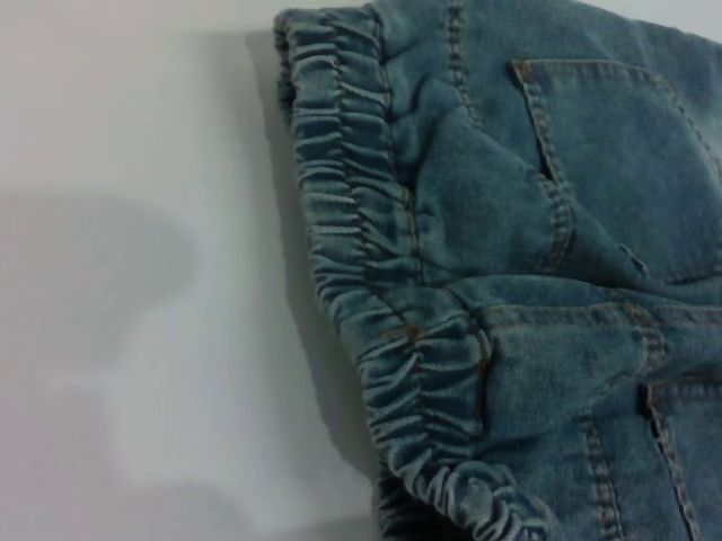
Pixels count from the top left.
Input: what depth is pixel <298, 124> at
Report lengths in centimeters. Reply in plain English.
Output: Pixel <298, 124> sits about 29.4cm away.
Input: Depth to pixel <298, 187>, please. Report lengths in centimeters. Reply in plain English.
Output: Looks like 30.8cm.
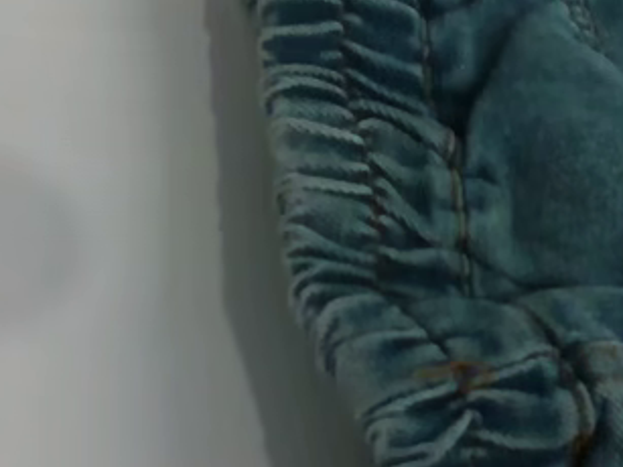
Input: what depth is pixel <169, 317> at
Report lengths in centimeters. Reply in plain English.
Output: Pixel <169, 317> sits about 28.3cm away.
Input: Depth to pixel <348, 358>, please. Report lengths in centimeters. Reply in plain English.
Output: Looks like 26.1cm.
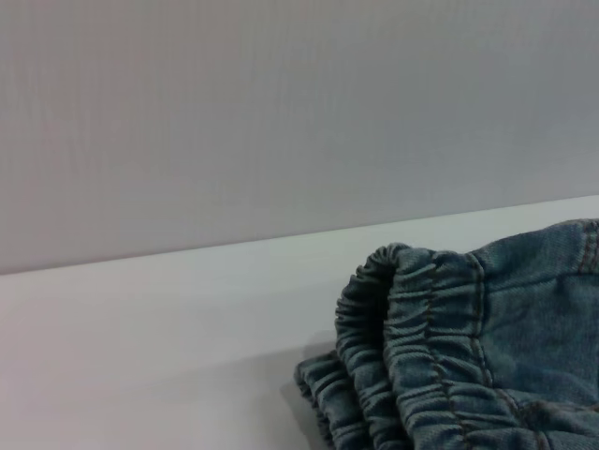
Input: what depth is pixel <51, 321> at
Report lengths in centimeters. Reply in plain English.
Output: Pixel <51, 321> sits about 36.5cm away.
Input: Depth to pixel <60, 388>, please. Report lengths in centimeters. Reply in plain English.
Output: Looks like 32.1cm.
